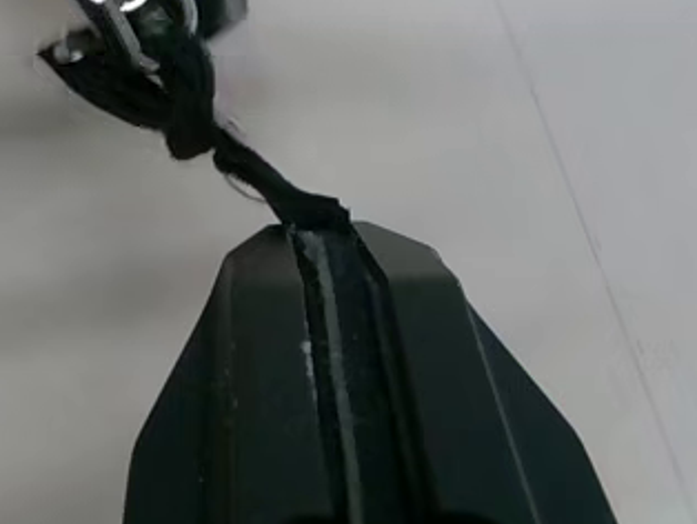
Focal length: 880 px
(1) For point (160, 511) and point (558, 152), whose distance to the camera is larger?
Solution: point (558, 152)
(2) Which object has the greater depth, point (154, 505) or point (536, 63)?
Solution: point (536, 63)
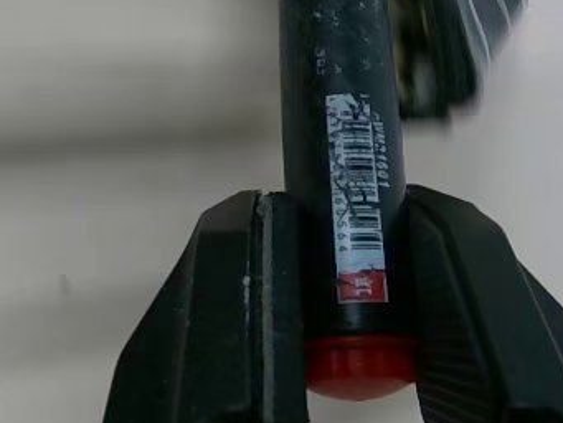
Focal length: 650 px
(3) Which object has the greater depth, the red marker seen at (334, 60) or point (263, 314)?
Solution: red marker seen at (334, 60)
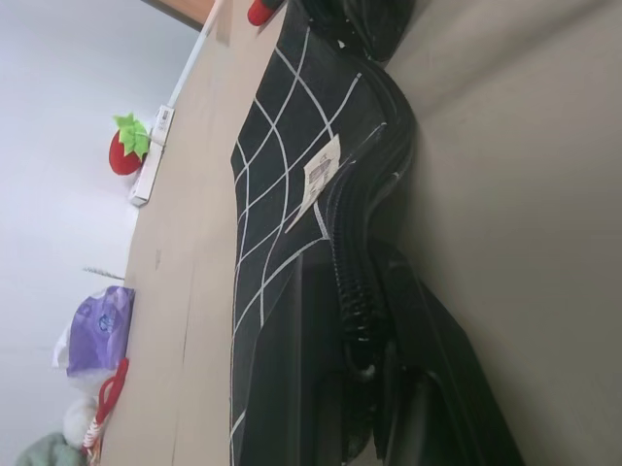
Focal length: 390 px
(4) Which object has the greater depth, point (316, 33) or the zipper seen at (355, 292)?
Solution: point (316, 33)
